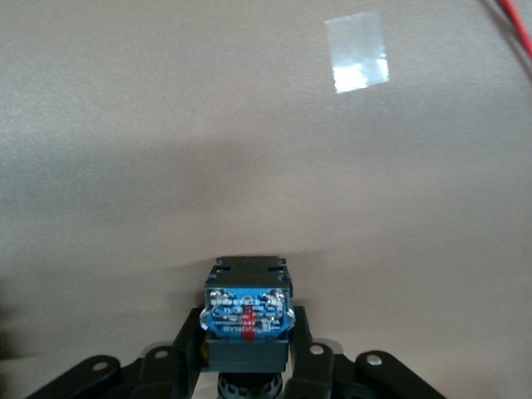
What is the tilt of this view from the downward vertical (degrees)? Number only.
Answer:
14
